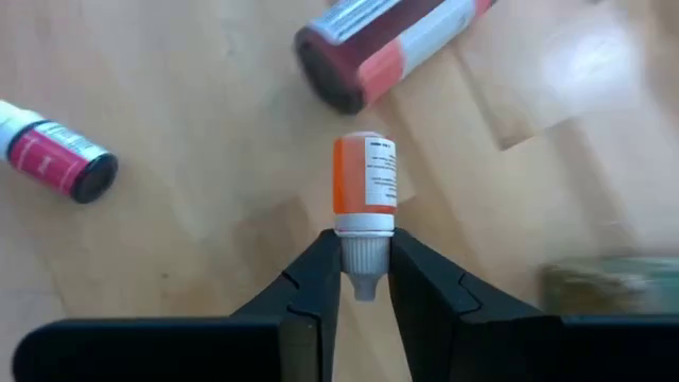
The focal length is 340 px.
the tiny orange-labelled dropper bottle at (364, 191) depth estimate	3.8 inches
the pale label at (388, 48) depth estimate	4.4 inches
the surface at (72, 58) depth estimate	4.9 inches
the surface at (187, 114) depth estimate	5.1 inches
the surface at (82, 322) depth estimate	1.4 inches
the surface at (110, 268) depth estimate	4.7 inches
